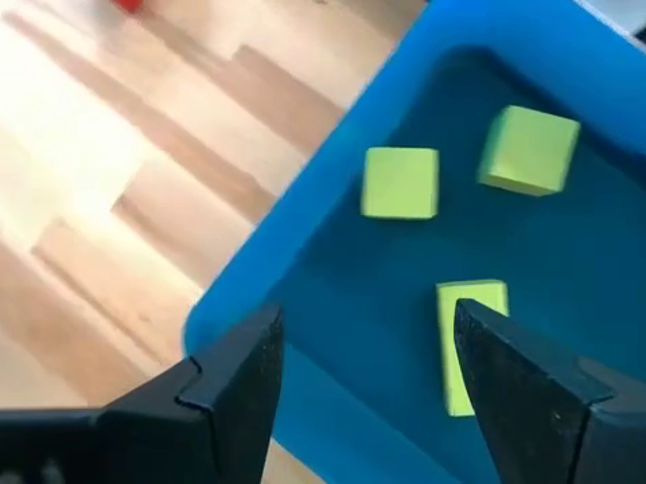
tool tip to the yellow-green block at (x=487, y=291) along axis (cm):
8.2
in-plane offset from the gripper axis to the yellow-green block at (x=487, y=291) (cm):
6.0 right / 3.4 down
